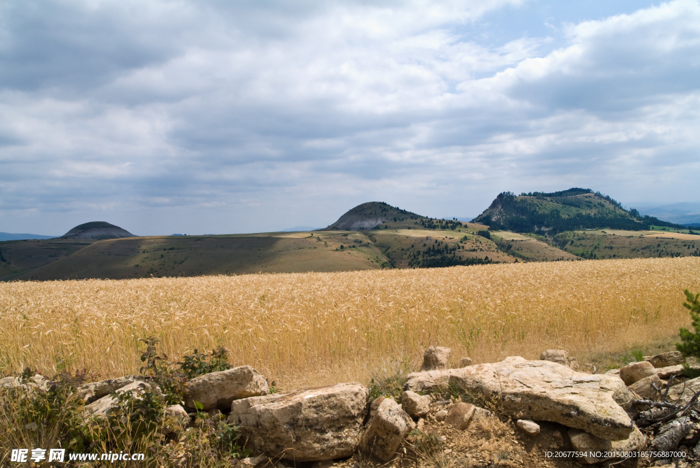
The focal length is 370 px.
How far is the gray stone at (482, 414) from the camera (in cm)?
488.7
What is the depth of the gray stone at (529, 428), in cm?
455.9
